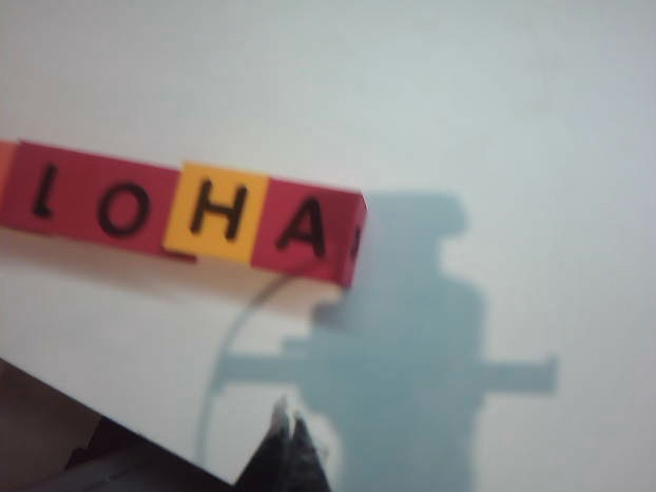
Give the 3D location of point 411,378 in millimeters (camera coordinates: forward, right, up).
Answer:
(285, 50, -79)

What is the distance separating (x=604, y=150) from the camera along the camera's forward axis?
0.28 metres

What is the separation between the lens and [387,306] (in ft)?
0.96

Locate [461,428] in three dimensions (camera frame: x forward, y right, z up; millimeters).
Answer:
(277, 77, -105)

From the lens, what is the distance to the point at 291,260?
9.96 inches

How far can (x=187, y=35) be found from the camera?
33.5 cm

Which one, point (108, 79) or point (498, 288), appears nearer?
point (498, 288)

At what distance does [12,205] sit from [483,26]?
1.000 ft

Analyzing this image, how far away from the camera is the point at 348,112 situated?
1.021 feet

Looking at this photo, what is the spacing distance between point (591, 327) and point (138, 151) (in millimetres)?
306

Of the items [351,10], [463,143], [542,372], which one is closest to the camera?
[542,372]

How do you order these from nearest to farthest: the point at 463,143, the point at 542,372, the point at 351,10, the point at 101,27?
the point at 542,372, the point at 463,143, the point at 351,10, the point at 101,27

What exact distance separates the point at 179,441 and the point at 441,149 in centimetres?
24.3

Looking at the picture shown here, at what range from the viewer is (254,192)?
10.20 inches

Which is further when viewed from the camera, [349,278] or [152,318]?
[152,318]

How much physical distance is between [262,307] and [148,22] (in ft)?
0.71

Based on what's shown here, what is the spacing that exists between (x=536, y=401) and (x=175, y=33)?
0.33 m

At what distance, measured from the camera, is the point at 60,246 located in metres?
0.33

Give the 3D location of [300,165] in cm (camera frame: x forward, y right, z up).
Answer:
(31.1, -1.8, 5.2)

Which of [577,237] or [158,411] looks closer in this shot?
[577,237]

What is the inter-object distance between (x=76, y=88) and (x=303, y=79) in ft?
0.53

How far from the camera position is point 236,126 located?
1.054ft

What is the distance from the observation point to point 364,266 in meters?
0.30
